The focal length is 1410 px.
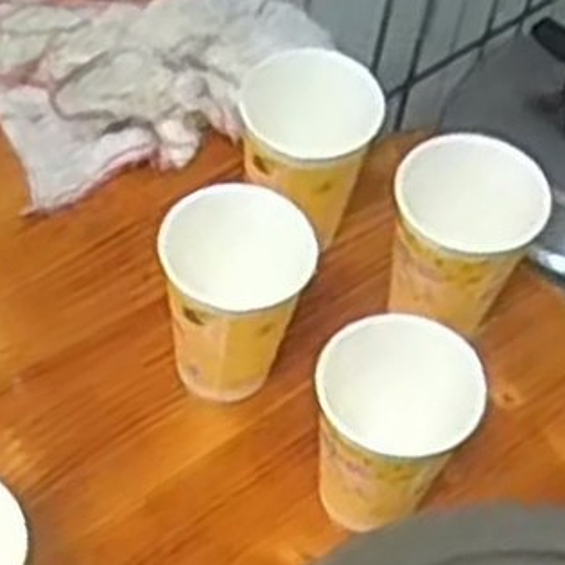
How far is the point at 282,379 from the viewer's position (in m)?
0.79

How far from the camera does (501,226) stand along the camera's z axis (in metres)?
0.73

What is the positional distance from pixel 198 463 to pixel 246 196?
0.491 ft

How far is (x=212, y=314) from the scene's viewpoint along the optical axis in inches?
27.69

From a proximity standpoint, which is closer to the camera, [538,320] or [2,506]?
[2,506]

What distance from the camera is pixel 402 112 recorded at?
1.52m

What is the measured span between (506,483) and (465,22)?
33.38 inches

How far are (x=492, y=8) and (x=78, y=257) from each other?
2.761 feet

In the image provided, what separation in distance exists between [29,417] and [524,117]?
681 mm

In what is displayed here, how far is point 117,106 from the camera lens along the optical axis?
84.0 centimetres

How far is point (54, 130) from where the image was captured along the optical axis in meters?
0.87

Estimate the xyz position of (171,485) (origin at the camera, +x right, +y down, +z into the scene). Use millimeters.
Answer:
(-59, 108, 742)

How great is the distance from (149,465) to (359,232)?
7.70 inches

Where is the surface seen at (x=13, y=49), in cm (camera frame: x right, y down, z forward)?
(-16.5, -14.3, 86.7)

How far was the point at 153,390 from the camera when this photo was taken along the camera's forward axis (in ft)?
2.54

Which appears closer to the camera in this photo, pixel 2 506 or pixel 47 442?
pixel 2 506

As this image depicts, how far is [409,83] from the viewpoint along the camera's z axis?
1509 millimetres

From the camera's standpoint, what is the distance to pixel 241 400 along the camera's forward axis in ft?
2.54

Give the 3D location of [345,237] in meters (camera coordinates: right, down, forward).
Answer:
(0.036, -0.026, 0.845)

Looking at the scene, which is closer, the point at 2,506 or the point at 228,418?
the point at 2,506

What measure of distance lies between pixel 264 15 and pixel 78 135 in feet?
0.47
